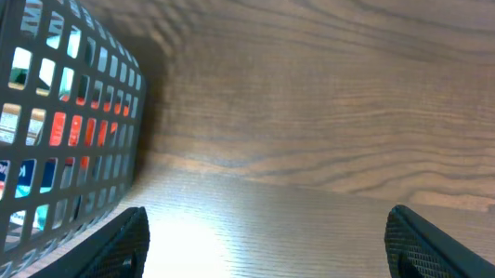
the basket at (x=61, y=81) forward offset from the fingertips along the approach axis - 5.7 inches
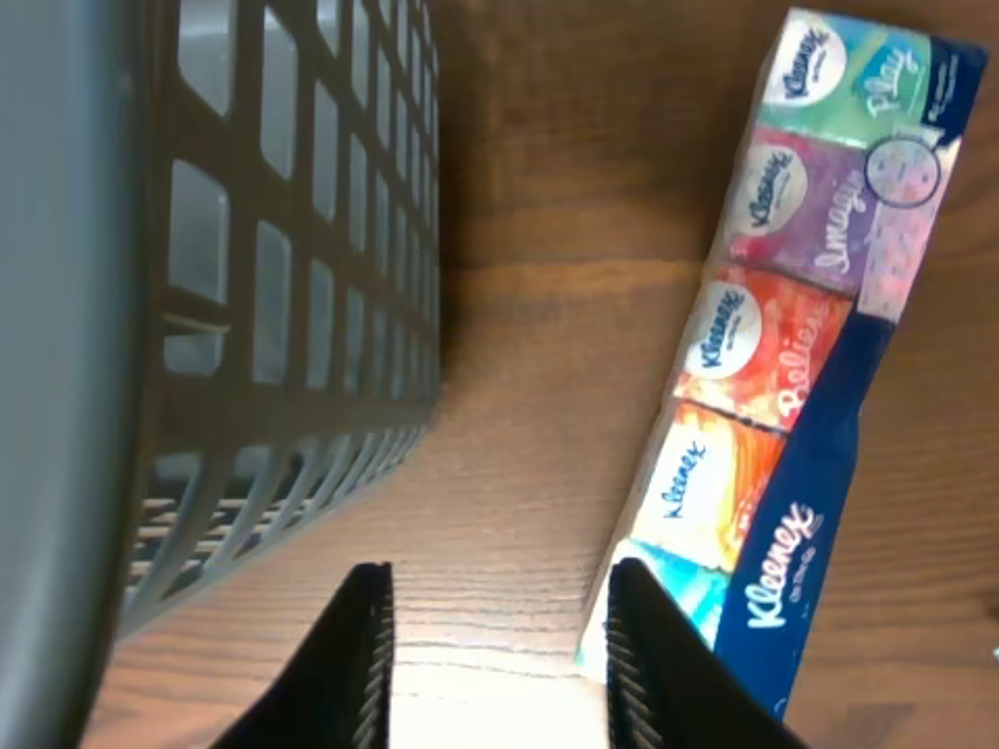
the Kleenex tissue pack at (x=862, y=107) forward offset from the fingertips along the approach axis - 7.7 inches
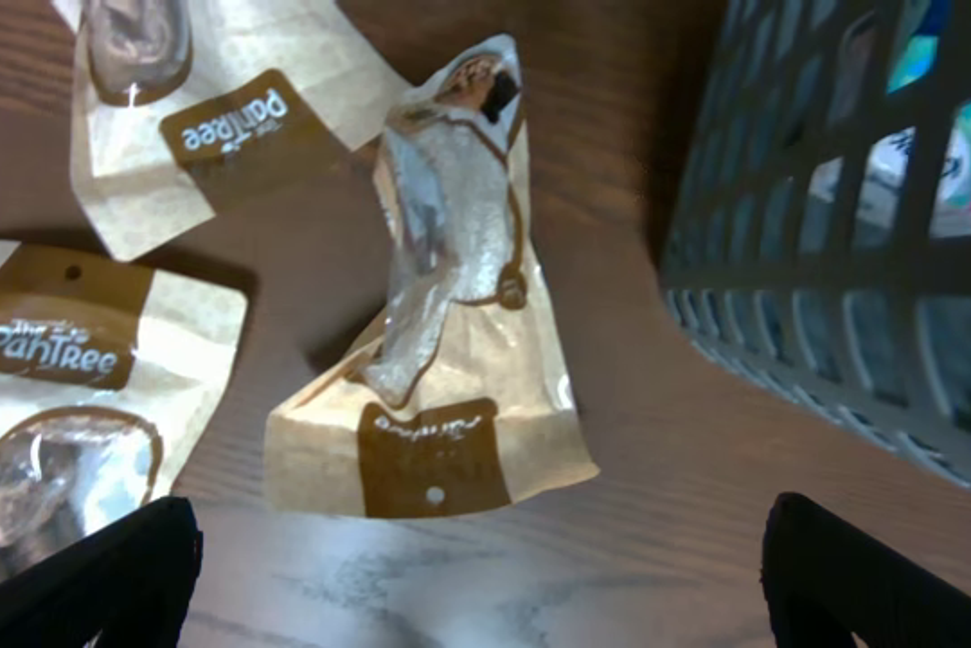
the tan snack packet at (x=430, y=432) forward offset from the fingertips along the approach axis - 6.3 inches
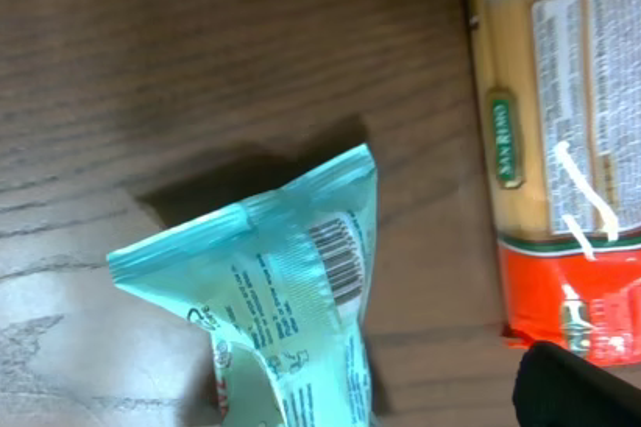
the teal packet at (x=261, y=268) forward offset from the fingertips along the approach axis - 2.0 inches
